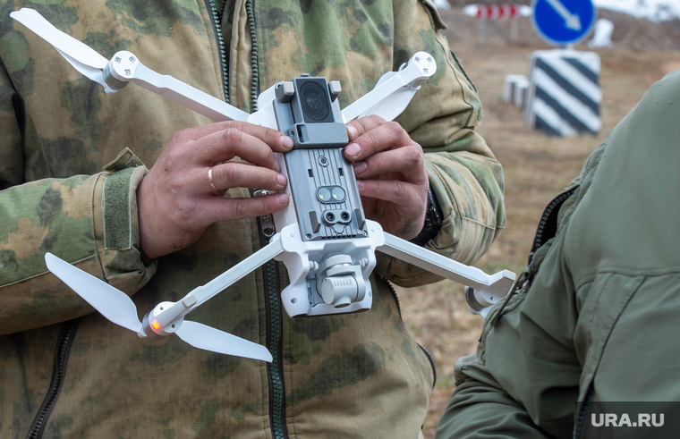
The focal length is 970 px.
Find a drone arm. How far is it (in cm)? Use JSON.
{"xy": [171, 88], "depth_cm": 84.3}
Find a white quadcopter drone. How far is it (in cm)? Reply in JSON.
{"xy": [310, 212], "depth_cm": 82.1}
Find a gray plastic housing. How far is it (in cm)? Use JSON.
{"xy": [318, 162], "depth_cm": 84.5}
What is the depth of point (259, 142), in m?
0.815
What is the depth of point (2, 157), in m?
0.897
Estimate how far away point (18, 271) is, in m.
0.844
